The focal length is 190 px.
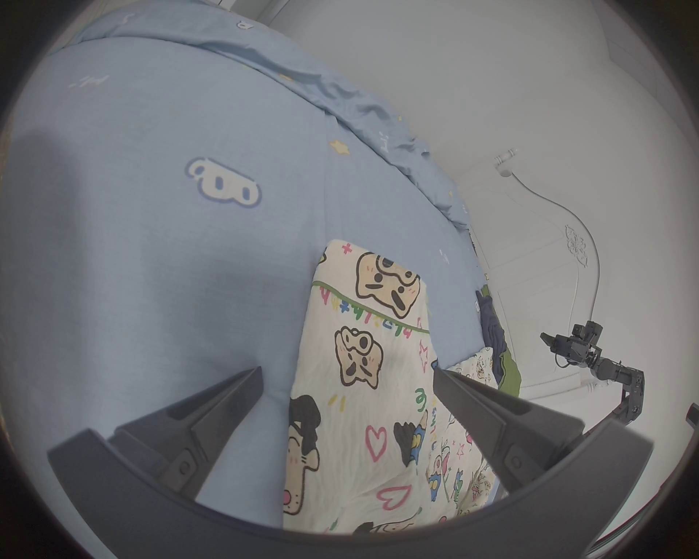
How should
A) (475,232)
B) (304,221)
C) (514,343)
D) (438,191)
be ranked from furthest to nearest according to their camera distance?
(475,232)
(514,343)
(438,191)
(304,221)

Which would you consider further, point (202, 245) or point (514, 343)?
point (514, 343)

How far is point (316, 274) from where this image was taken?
4.71 inches

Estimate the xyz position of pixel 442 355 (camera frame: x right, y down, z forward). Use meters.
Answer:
(0.122, 0.099, 0.221)

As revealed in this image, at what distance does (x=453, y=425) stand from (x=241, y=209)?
302 millimetres

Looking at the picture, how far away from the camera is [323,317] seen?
0.109m

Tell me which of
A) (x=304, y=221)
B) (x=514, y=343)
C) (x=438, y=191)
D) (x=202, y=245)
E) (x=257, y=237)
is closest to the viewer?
(x=202, y=245)

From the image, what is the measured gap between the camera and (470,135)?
3.553ft

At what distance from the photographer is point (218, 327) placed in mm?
75

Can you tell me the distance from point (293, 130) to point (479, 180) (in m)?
1.333

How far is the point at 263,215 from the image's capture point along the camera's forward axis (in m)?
0.116

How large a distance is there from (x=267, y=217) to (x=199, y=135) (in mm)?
90

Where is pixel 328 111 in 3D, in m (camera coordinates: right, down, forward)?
(-0.037, -0.302, 0.268)

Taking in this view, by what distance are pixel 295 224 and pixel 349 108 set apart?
12.88 inches

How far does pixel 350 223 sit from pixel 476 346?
395mm

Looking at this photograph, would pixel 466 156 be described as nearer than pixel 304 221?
No

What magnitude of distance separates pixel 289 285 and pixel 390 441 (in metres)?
0.120

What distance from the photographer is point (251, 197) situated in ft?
0.373

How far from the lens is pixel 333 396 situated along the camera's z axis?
91 mm

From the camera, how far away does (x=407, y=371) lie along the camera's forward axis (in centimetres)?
13.5

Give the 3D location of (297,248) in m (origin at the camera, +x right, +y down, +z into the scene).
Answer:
(-0.035, -0.021, 0.126)

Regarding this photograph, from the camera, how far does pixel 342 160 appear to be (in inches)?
8.92

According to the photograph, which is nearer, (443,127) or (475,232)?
(475,232)
